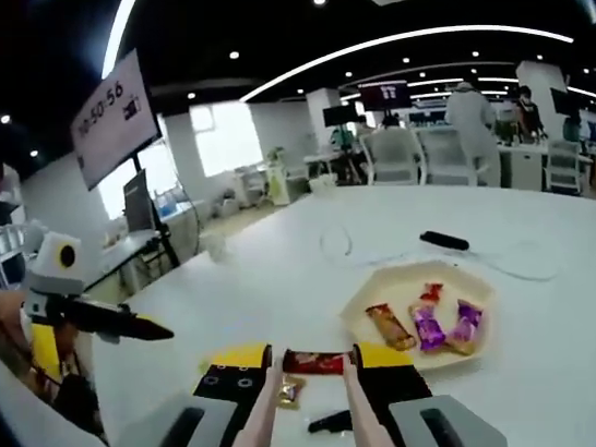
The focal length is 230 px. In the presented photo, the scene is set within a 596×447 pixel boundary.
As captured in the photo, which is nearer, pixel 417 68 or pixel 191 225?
pixel 191 225

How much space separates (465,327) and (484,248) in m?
0.25

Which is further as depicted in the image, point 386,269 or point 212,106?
point 212,106

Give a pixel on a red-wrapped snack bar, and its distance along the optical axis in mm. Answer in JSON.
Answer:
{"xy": [314, 362], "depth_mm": 236}

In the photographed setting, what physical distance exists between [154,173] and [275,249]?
4364 mm

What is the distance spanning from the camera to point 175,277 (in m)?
0.60

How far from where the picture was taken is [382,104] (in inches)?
91.42

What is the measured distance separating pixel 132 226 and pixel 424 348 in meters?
1.07

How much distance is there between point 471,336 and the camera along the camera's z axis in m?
0.18

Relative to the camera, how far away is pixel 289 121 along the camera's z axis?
585.1cm

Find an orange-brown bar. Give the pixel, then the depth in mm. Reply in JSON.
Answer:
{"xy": [391, 325], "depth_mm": 250}

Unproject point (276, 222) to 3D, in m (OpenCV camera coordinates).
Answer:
(-0.077, -0.002, 0.835)

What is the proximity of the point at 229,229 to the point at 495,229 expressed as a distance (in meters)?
3.55

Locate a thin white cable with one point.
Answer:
(342, 245)

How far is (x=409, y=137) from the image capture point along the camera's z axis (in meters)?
1.72

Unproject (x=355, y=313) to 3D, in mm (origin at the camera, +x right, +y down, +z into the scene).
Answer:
(77, 123, 291)

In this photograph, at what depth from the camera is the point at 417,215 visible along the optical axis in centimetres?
58.7

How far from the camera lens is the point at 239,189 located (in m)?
4.62

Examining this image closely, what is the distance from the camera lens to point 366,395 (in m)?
0.06

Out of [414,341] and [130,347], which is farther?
[130,347]

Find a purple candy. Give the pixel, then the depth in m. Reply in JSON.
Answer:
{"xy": [429, 327], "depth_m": 0.220}
